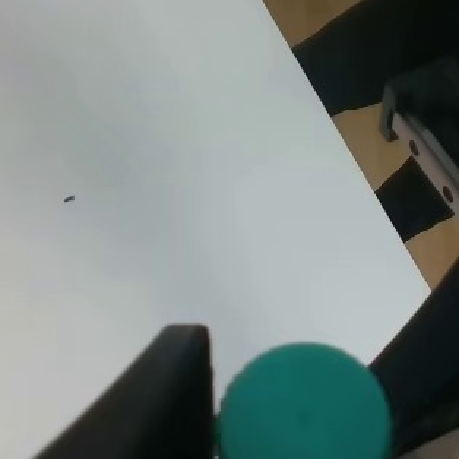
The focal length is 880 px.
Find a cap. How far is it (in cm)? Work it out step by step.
Location: (304, 424)
Edges: (215, 428), (391, 428)
Apparent span = 391 − 215 = 176 px
Actual span ≈ 2.0 cm
Depth = focal length × actual span ÷ apparent span = 880 × 2.0 ÷ 176 = 10.0 cm
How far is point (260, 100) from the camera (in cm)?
62.3
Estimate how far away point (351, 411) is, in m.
0.102
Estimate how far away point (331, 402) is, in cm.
10.3
